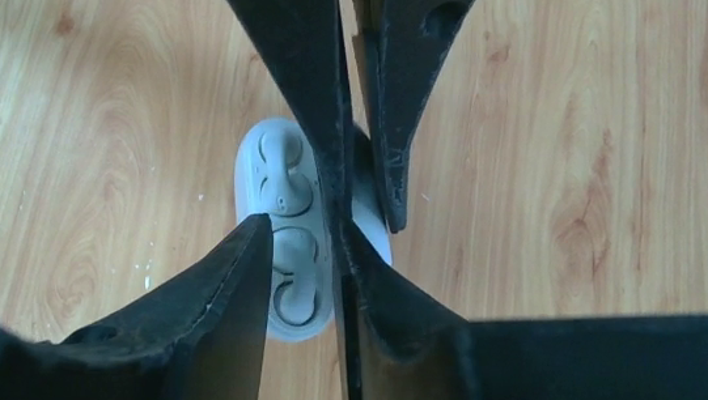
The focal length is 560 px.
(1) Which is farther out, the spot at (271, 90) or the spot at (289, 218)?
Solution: The spot at (271, 90).
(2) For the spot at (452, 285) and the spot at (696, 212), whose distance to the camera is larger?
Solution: The spot at (696, 212).
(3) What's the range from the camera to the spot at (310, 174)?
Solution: Approximately 6.5 inches.
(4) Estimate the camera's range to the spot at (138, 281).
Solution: Approximately 15.3 inches.
